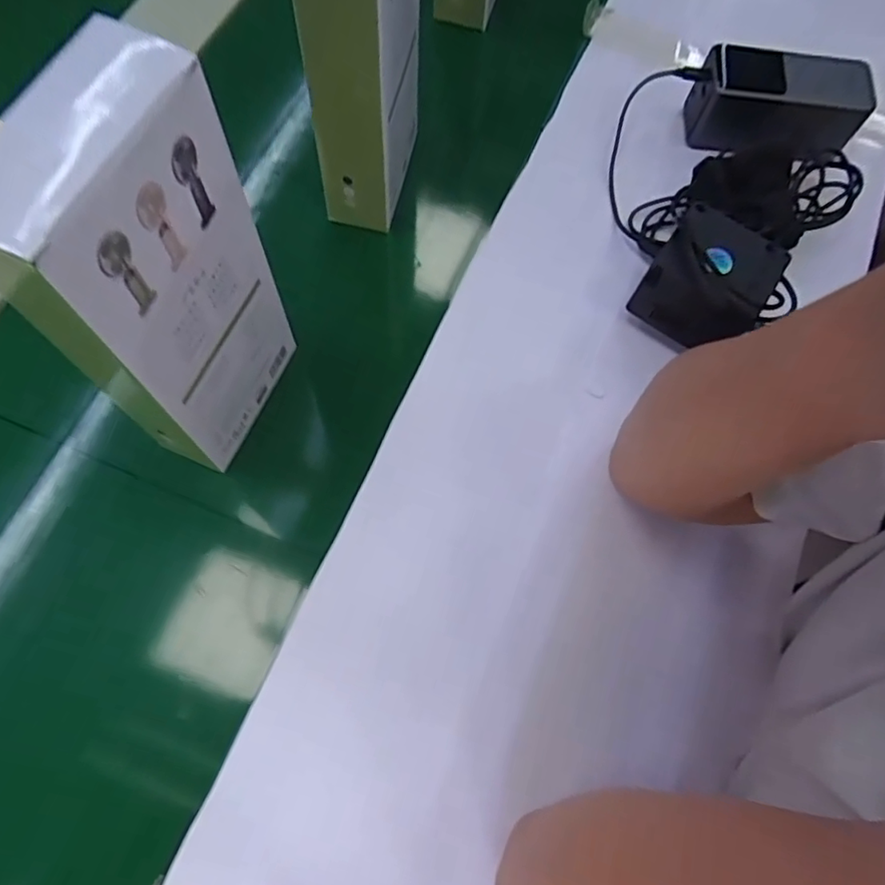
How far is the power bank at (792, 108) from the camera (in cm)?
44.5
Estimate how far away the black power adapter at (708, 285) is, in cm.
38.1
